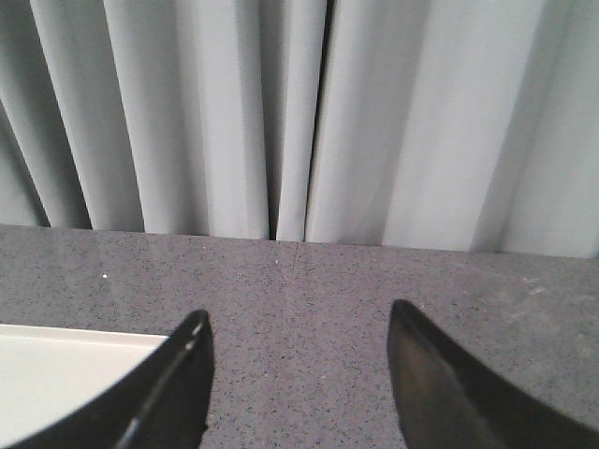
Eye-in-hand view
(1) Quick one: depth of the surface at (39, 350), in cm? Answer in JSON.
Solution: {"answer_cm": 49.9}
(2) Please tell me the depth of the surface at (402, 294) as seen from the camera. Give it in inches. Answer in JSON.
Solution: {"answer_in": 22.7}
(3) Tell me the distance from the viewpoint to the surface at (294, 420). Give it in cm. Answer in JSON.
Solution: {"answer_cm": 43.1}
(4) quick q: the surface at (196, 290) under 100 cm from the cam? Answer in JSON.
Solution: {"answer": true}
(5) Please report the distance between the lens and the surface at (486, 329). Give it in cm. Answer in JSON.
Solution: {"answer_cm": 52.7}
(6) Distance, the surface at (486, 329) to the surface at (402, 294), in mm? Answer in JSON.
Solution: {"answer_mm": 101}
